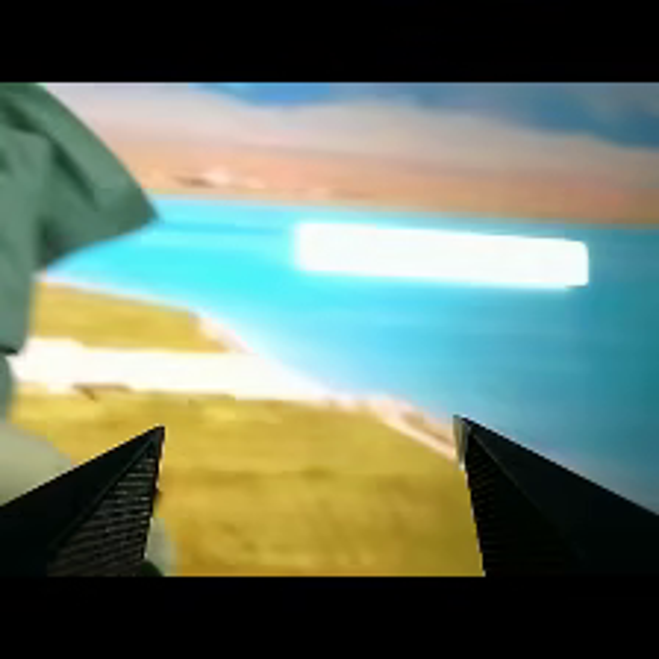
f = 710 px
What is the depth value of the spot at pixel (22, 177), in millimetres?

Approx. 367 millimetres

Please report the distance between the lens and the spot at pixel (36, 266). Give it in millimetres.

Approx. 376 millimetres

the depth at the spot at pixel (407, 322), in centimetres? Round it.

Approx. 42 centimetres

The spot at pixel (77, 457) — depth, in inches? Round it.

Approx. 15 inches

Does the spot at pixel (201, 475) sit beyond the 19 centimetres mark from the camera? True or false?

True

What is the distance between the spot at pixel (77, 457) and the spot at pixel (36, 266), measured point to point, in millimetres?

Approx. 104 millimetres

